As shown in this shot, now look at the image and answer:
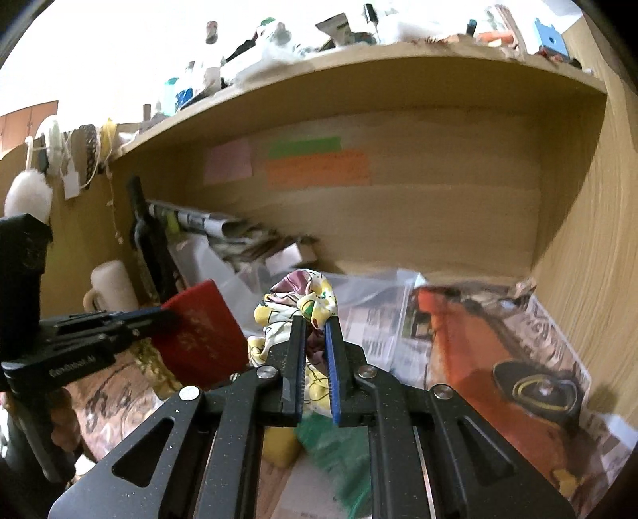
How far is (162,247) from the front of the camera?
0.374 m

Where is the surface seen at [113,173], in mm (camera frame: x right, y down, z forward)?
(-413, -186, 356)

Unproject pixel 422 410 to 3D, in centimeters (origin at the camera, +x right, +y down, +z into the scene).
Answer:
(3.5, 4.6, 6.2)

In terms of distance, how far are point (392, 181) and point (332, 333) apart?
0.351 m

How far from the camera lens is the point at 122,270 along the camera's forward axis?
36.3 cm

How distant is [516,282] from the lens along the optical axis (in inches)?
13.61

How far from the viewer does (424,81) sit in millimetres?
192

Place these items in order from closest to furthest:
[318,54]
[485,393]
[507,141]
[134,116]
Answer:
[318,54] → [485,393] → [507,141] → [134,116]

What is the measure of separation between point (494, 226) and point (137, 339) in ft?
1.623

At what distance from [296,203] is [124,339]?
0.397m

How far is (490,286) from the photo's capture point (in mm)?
371

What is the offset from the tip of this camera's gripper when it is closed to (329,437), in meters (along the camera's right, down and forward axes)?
(0.011, 0.093, 0.021)

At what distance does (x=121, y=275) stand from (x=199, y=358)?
0.337 meters

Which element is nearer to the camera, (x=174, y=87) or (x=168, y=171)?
(x=174, y=87)

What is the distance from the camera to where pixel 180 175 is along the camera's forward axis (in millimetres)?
547

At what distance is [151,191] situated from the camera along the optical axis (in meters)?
0.469

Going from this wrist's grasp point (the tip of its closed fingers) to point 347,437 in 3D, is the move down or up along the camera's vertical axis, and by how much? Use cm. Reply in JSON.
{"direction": "down", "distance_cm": 9.3}

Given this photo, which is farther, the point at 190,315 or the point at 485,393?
the point at 485,393

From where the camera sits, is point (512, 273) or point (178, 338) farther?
point (512, 273)

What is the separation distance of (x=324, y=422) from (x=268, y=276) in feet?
1.024

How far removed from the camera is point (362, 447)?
0.141 m

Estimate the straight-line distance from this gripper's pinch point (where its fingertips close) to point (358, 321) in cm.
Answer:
26.2

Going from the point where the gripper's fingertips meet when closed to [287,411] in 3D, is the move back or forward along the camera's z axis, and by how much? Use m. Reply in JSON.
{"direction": "back", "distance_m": 0.065}

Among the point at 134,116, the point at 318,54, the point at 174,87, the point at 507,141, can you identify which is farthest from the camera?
the point at 134,116

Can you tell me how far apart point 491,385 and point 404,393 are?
0.251 meters

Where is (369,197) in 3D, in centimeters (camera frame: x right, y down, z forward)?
(9.8, -11.6, 41.1)

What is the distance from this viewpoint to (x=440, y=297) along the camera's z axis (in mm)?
414
